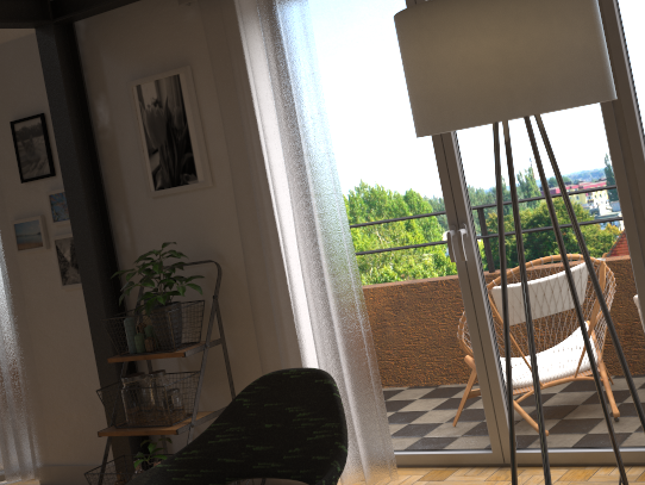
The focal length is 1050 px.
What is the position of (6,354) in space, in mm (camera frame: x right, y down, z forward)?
(-1694, 588, 6028)

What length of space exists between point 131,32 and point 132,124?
0.45 meters

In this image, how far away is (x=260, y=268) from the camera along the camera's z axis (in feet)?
16.1

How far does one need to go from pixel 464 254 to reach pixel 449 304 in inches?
11.2

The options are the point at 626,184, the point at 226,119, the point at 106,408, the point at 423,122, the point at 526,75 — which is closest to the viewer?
the point at 526,75

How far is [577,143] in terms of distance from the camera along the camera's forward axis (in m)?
4.15

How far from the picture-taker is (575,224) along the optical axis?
2289mm

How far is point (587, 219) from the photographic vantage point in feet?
13.7

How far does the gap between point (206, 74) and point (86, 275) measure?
1.20 metres

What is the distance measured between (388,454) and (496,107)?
2745 mm

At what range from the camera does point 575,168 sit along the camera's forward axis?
13.7 ft

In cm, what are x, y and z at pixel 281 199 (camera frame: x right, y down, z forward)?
(-18, -19, 472)

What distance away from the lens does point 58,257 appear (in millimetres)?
5726

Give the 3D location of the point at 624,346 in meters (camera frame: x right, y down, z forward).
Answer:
(1.20, 0.42, 4.19)

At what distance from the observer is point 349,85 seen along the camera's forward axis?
4755mm

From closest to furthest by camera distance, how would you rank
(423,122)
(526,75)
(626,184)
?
(526,75) < (423,122) < (626,184)

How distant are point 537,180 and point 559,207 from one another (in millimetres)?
146

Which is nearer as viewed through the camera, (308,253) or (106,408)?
(308,253)

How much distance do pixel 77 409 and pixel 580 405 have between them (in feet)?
9.11

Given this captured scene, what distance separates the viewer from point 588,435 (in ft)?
14.3

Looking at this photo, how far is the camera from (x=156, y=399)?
493cm

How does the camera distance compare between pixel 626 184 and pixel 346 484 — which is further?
pixel 346 484

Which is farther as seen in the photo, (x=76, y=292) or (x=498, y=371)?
(x=76, y=292)
